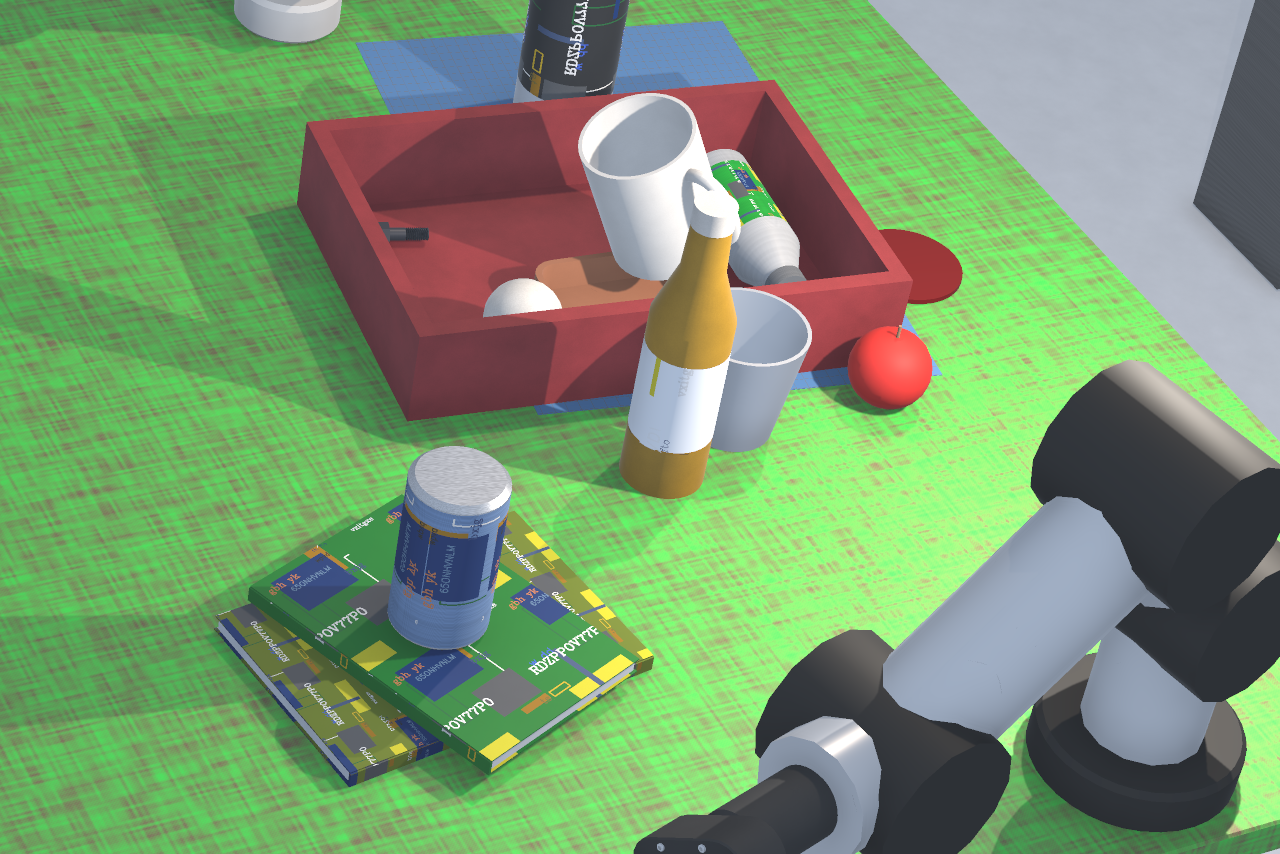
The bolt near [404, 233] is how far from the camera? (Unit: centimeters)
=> about 270 centimeters
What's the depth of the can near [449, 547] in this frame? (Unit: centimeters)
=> about 228 centimeters
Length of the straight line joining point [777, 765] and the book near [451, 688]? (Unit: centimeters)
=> about 24 centimeters
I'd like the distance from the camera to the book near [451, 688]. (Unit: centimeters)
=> about 231 centimeters
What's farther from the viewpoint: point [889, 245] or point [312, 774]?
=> point [889, 245]
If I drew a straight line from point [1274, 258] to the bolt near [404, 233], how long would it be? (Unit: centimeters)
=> about 187 centimeters
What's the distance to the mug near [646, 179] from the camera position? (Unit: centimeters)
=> about 258 centimeters
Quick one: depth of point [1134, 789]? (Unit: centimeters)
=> about 232 centimeters
